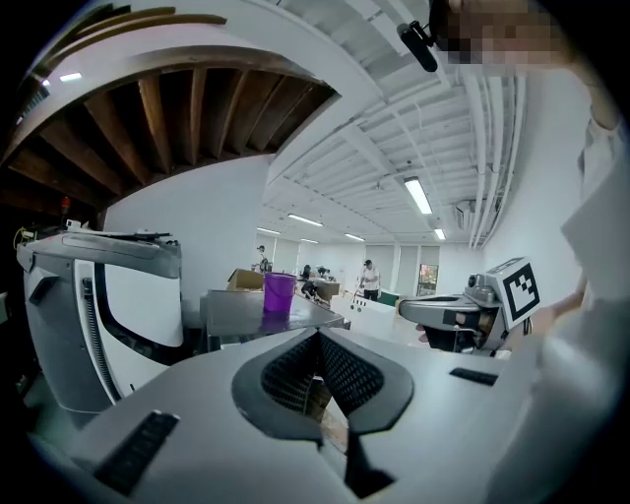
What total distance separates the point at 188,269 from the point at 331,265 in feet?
16.980

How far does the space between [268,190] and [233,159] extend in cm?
175.9

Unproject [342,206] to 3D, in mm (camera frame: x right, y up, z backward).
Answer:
(671, 1162, -3581)

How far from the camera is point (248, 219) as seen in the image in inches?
69.96

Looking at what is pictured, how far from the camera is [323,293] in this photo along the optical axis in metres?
4.954

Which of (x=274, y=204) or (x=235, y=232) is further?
(x=274, y=204)

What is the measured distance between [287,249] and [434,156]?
18.240ft

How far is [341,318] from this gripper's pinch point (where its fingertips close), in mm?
648

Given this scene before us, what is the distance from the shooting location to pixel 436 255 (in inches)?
177.23

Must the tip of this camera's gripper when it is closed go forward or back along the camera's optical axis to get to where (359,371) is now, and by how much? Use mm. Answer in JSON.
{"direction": "back", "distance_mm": 49}

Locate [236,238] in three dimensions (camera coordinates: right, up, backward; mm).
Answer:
(-962, 172, -1698)

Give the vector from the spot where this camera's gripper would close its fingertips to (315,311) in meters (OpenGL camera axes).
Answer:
(-0.006, -0.256, -0.638)

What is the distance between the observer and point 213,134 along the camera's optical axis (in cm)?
96.6

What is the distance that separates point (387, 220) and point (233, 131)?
4.039 m

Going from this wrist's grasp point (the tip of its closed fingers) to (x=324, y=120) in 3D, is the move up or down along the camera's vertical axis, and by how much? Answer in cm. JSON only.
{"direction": "up", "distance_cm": 127.8}

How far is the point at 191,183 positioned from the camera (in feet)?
4.121

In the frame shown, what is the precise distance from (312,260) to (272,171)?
14.697ft

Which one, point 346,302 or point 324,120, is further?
point 346,302

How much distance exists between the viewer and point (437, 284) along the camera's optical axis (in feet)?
14.188

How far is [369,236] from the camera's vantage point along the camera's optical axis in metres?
5.365

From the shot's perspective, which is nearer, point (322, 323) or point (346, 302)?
point (322, 323)

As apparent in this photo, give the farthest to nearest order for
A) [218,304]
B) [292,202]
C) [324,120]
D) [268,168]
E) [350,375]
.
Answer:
1. [292,202]
2. [268,168]
3. [324,120]
4. [218,304]
5. [350,375]

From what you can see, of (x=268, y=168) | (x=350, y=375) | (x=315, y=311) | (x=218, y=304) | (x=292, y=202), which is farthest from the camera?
(x=292, y=202)

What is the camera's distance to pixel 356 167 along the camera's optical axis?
81.69 inches

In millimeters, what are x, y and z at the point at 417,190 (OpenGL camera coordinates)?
(1426, 867, -1739)

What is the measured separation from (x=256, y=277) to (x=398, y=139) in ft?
7.362

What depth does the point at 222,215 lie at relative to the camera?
1.548m
